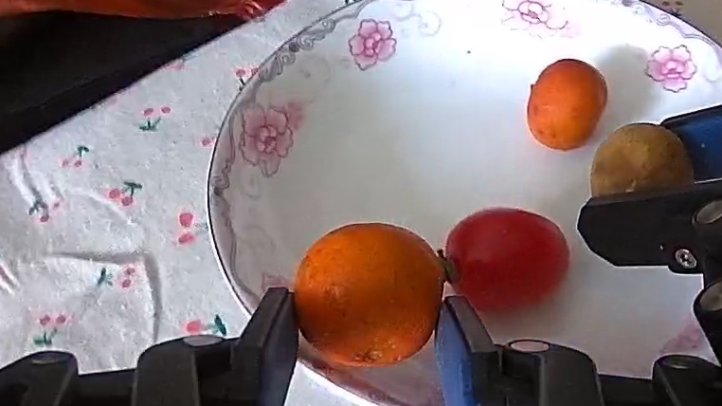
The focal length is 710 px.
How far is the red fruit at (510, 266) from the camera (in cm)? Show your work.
Actual size ≈ 3.0 cm
Endpoints: (498, 206), (519, 312)
Apparent size = √((519 − 498)² + (312 − 206)²) = 108 px
Depth = focal length × actual size ÷ apparent size = 710 × 3.0 ÷ 108 = 19.7 cm
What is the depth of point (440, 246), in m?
0.212
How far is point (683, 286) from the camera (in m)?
0.189
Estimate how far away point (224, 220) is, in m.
0.195
